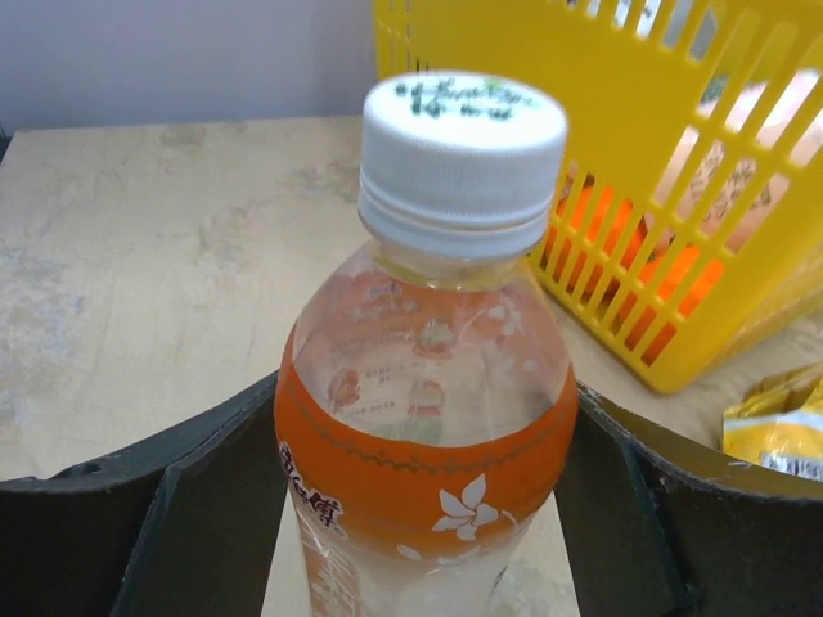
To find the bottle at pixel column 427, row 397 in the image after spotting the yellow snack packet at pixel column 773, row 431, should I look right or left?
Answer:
left
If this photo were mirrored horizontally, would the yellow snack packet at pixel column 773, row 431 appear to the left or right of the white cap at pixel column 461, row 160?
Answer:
left
